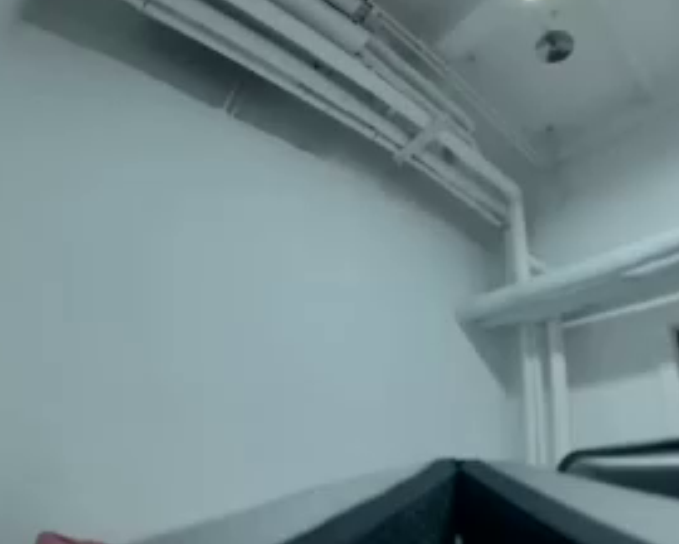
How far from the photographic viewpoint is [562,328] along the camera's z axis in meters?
2.16

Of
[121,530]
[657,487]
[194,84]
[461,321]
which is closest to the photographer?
[657,487]

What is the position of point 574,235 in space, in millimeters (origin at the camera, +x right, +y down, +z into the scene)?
(1515, -253, 2144)

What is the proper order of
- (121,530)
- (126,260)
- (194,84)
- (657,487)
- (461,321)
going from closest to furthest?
(657,487) → (121,530) → (126,260) → (194,84) → (461,321)

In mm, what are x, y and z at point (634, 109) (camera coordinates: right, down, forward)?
(1935, -1152, 1949)

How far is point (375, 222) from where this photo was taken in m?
2.26

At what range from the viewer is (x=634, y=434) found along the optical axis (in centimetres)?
160.6

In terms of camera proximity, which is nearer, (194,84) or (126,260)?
(126,260)

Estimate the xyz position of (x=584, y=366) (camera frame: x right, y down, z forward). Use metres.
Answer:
(1.512, 0.602, 1.994)

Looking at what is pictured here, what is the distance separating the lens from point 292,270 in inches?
73.95

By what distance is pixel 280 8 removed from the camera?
1534mm

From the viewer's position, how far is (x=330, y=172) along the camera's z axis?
2184mm

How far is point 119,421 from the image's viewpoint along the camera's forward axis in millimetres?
1301

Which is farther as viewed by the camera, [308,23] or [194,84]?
[194,84]

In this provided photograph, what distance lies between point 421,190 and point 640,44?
5.721 feet

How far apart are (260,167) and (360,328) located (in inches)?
38.48

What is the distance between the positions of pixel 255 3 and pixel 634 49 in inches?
85.78

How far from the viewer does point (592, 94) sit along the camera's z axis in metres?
2.06

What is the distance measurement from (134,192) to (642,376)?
108.09 inches

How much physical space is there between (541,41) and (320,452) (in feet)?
7.58

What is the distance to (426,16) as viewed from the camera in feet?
6.53

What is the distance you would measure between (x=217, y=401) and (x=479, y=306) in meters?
1.58

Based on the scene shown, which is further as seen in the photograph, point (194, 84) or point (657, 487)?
point (194, 84)
